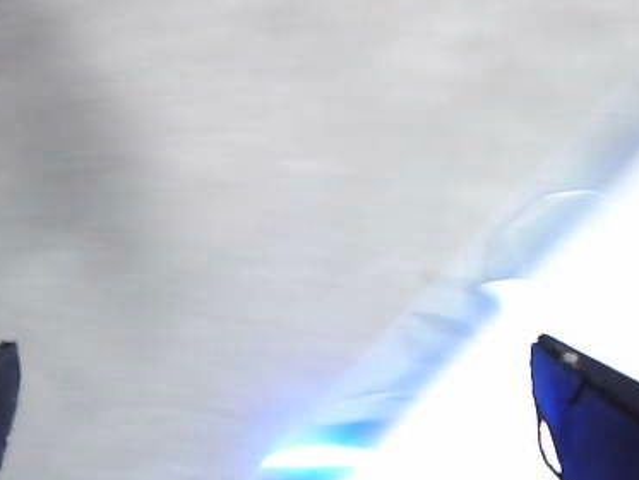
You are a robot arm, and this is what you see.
Operator: Is the point at x=17, y=383 nearer to the point the photo was taken from than the point at x=374, y=328?
Robot: Yes
Operator: Is the point at x=4, y=360 nearer to the point the photo was taken from than the point at x=482, y=412?
Robot: Yes
Operator: Is the point at x=391, y=174 nearer to the point the photo was taken from than the point at x=149, y=50?
Robot: No
Operator: The point at x=189, y=78 — depth?
Robot: 28.6 cm
Operator: Quick check: how far is the point at x=482, y=412 from the point at x=149, y=50?
Robot: 20.5 cm
